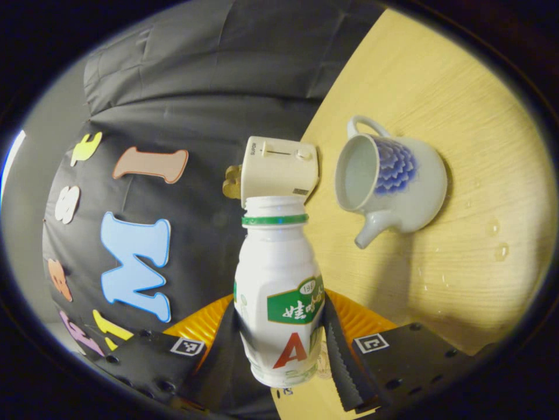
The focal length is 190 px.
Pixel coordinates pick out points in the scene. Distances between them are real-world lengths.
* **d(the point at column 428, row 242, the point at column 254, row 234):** 13.8 centimetres
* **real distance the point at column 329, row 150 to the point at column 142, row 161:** 66.9 centimetres
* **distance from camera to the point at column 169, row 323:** 42.3 centimetres
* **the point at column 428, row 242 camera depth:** 11.7 centimetres
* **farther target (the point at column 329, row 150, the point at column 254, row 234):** The point at column 329, row 150
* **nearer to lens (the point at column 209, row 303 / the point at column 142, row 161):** The point at column 209, row 303
